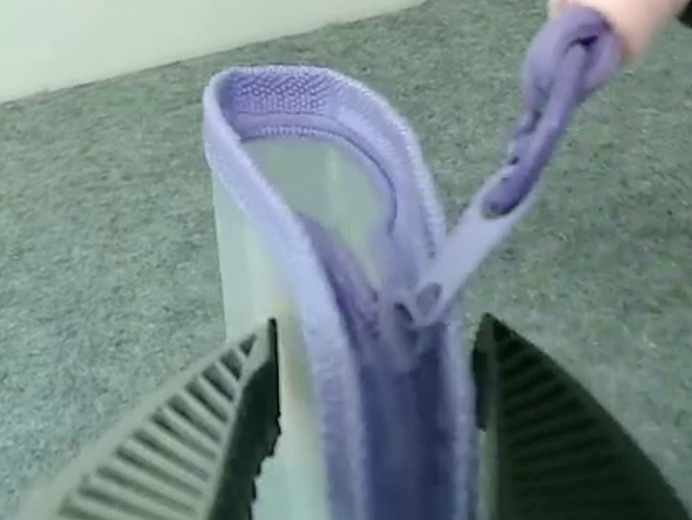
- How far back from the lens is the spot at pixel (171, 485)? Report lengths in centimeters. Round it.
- Approximately 9 centimeters.
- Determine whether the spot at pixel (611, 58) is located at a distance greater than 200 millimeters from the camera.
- Nope.
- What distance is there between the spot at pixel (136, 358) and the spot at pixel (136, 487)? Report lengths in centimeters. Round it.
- Close to 28 centimeters.
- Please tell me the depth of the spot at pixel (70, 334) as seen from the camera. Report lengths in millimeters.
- I'd estimate 370 millimeters.
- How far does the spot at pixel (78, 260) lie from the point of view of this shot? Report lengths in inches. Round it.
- The camera is 16 inches from the spot at pixel (78, 260).
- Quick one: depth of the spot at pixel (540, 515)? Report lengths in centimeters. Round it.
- The camera is 9 centimeters from the spot at pixel (540, 515).
